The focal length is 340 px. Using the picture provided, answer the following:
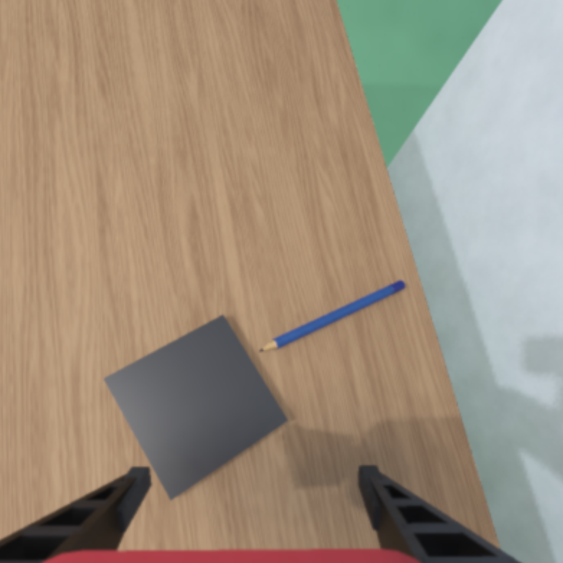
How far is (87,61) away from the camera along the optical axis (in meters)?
0.290

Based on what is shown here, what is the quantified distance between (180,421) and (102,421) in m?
0.046

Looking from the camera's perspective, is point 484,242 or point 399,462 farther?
point 484,242

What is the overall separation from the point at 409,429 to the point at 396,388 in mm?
30

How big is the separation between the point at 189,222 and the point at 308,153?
0.118 m

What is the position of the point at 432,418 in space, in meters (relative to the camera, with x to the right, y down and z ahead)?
(0.108, 0.099, 0.231)

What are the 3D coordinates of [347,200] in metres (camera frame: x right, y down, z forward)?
(0.054, -0.063, 0.288)

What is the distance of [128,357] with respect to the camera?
210mm

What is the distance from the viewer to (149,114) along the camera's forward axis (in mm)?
283

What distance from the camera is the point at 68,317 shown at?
0.213 metres

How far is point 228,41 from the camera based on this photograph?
32.8cm

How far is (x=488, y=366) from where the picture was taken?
610 millimetres

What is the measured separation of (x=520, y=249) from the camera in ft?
1.791

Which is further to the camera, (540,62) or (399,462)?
(540,62)

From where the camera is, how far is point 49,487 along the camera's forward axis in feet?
0.575

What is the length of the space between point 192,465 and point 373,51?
157.8 centimetres
